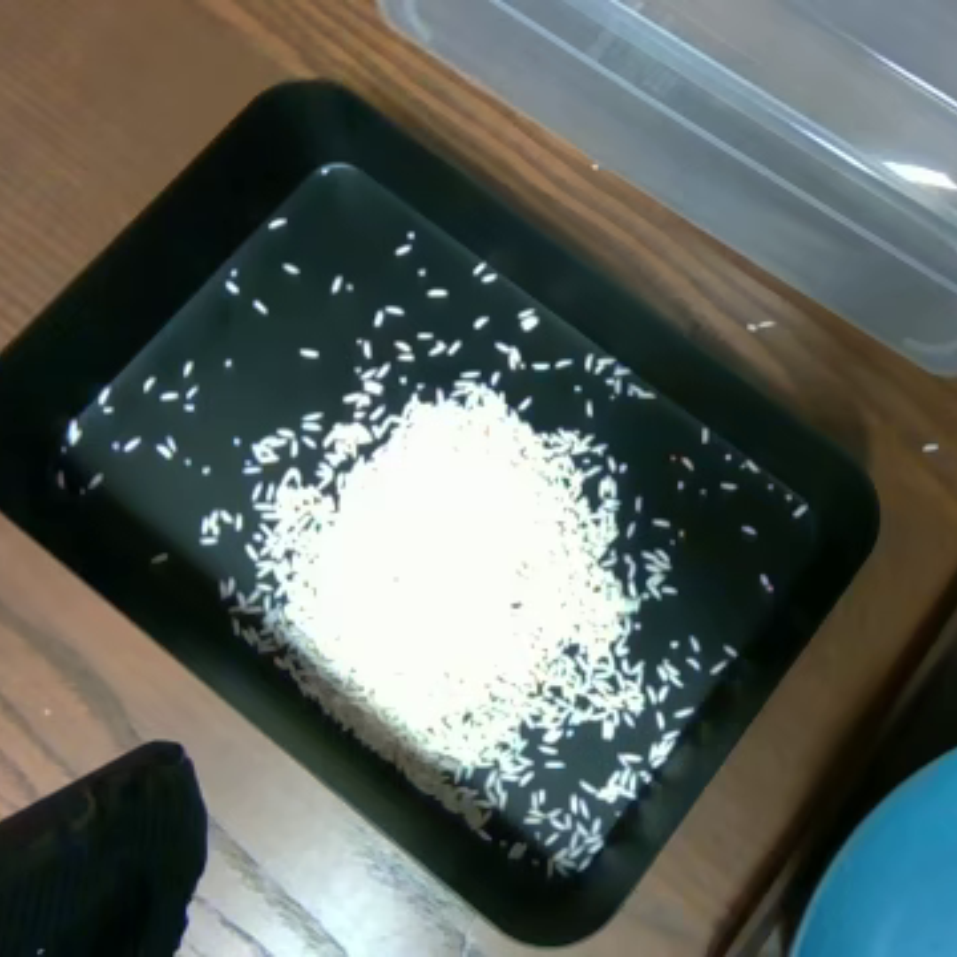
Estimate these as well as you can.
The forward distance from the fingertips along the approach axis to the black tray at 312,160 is 29.1 cm.
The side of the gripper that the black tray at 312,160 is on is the left.
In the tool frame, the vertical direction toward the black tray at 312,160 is up.
